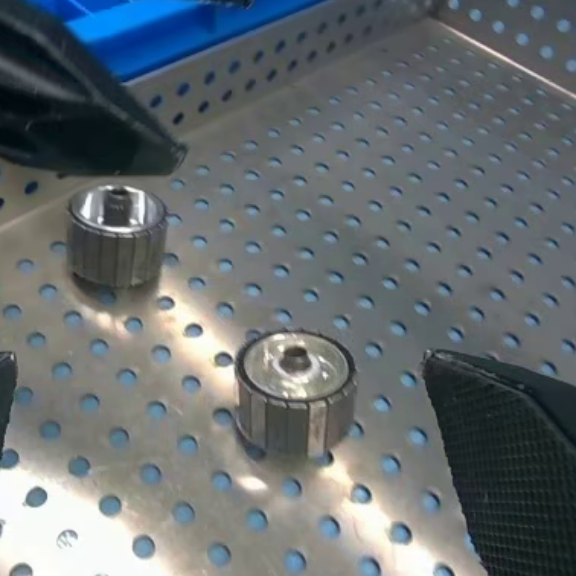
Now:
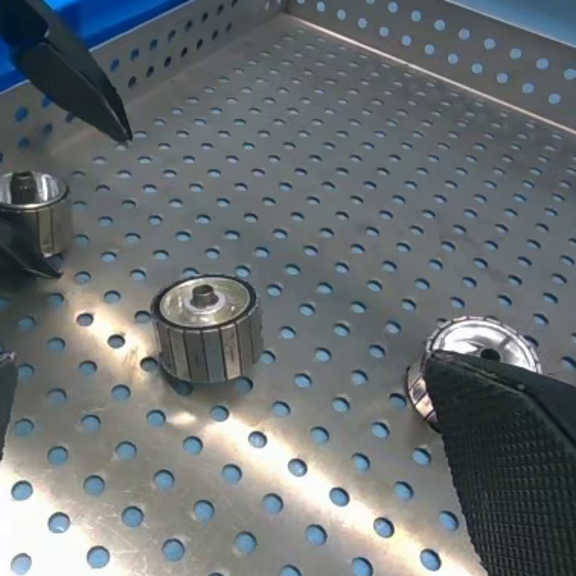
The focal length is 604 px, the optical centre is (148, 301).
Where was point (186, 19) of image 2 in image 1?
[321, 20]
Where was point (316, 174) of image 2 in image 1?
[440, 216]
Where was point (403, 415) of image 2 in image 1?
hidden
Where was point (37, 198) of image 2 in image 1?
[132, 221]
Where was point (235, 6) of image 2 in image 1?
[378, 8]
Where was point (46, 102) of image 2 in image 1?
[157, 102]
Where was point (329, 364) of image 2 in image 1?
[424, 450]
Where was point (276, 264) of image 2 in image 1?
[380, 319]
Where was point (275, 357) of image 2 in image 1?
[363, 430]
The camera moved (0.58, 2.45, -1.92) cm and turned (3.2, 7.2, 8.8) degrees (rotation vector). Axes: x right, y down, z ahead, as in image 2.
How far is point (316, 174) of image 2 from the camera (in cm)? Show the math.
In image 1: (440, 216)
Lens distortion: small
Corrected for the turn = (440, 216) rotated by (-3.2, -7.2, -8.8) degrees = (337, 218)
Shift in y = 218 − 174 = 44 px
Pixels from centre = 218 − 301 = -83 px
Depth = (focal length × move down − pixels from centre × move ahead) / shift = (604 × 2.45 − (-83) × (-1.92)) / 44 = (1479.8 − 159.36) / 44 = 1320.44 / 44 = 30.0 cm
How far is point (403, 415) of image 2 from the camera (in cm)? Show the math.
In image 1: hidden, so can't triangulate
Depth by eye ≈ 21.7 cm
